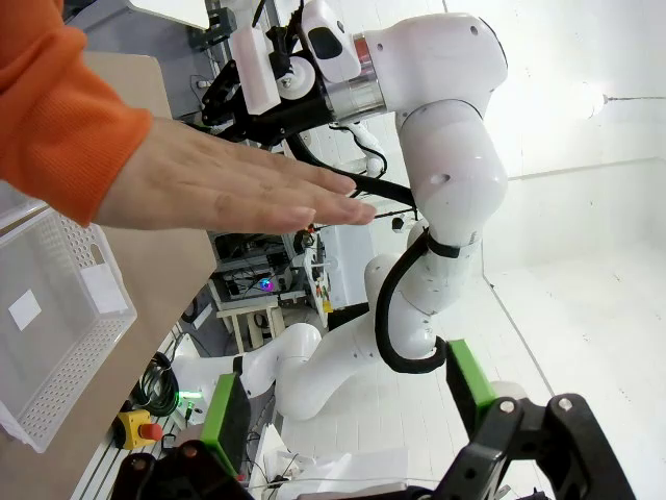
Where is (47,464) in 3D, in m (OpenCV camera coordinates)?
(-0.394, 0.291, 0.369)

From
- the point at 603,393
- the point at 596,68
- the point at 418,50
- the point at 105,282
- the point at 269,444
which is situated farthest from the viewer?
the point at 596,68

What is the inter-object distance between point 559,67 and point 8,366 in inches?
152.48

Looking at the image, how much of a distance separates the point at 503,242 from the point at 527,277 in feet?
1.361

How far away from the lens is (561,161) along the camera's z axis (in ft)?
9.732

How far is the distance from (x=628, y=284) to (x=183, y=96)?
12.901 feet

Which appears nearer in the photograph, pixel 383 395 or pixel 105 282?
pixel 105 282

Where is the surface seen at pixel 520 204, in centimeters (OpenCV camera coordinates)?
(183.3, -50.2, 320.0)

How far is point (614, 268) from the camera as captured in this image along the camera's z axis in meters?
2.818

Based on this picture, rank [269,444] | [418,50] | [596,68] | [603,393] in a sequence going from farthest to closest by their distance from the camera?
[596,68], [603,393], [269,444], [418,50]

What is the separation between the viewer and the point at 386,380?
267.0cm

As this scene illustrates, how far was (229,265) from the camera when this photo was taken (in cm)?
262.9

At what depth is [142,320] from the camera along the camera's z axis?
2.186ft

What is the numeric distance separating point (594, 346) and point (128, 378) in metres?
2.747

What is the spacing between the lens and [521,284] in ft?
10.374

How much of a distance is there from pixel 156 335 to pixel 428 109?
64.2 cm

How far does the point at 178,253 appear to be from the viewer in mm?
826

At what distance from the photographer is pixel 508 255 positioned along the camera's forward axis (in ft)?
11.163

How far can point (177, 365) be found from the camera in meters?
0.872

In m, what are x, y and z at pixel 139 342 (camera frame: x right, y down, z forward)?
(-0.353, 0.160, 0.647)

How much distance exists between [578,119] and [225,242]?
328.1cm

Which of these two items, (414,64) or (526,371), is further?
(526,371)
